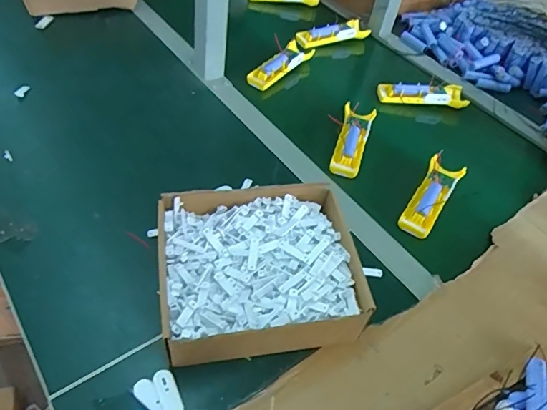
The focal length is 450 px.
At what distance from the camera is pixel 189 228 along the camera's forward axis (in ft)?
1.685

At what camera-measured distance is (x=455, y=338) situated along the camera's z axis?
0.512 metres

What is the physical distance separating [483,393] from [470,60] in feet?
2.220

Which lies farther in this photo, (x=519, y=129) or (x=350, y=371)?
(x=519, y=129)

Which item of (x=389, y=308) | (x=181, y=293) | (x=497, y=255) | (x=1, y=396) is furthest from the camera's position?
(x=1, y=396)

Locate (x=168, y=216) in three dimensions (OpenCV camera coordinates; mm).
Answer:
(-119, 13, 508)

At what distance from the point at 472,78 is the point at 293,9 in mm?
425

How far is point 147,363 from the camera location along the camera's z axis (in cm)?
45.4

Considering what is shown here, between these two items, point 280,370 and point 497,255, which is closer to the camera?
point 280,370

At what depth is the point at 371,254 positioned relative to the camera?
572 mm

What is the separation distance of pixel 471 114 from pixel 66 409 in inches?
30.72

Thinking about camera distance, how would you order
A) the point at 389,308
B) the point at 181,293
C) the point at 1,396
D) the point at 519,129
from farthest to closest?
the point at 1,396 → the point at 519,129 → the point at 389,308 → the point at 181,293

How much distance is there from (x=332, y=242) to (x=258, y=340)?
136 millimetres

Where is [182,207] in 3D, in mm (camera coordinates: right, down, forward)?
(-105, 4, 517)

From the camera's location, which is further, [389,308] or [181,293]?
[389,308]

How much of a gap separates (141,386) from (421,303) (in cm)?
32.8

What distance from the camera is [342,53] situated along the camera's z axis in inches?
38.34

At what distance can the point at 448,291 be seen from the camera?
55.4cm

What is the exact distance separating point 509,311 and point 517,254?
0.103 metres

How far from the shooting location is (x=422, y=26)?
98.9cm

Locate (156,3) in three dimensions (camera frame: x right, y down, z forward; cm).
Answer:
(-26.1, -44.9, 100.2)

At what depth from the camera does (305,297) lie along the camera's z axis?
463mm

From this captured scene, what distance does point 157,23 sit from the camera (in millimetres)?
874
